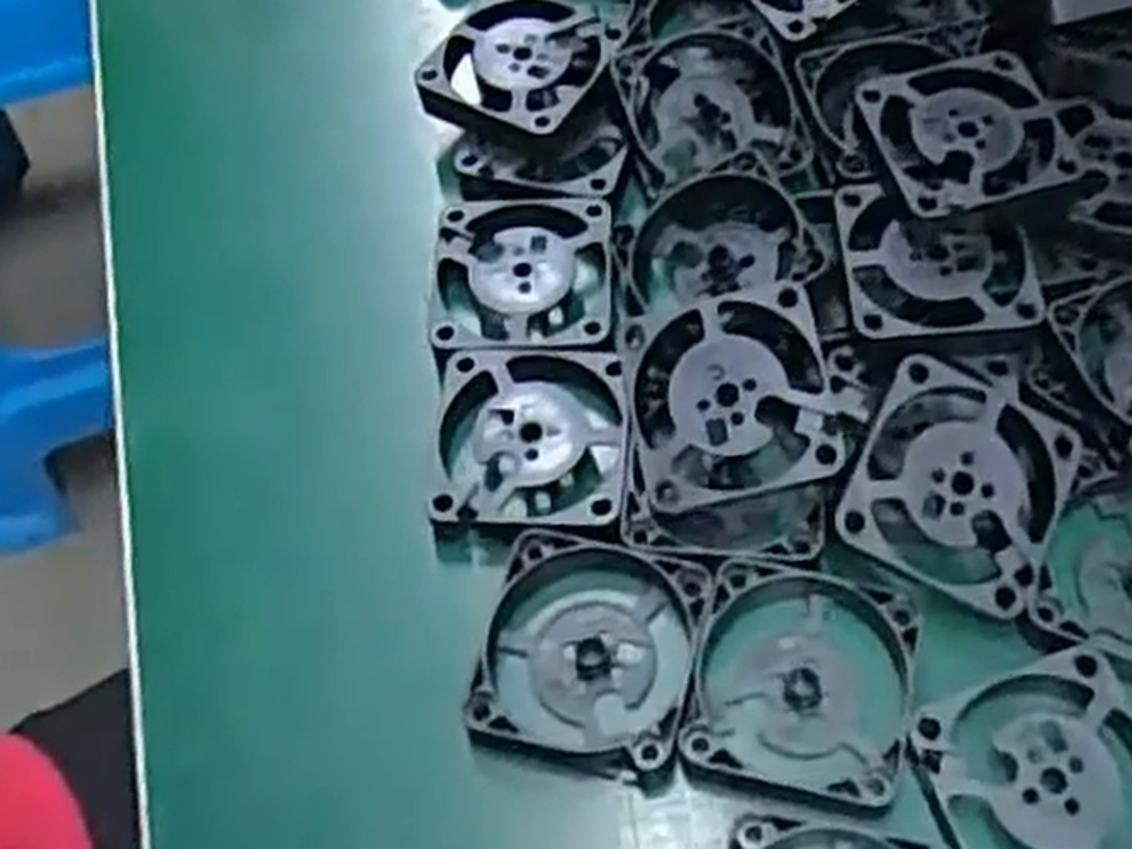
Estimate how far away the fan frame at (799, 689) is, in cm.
25.5
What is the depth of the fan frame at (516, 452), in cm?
28.4
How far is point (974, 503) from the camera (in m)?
0.262
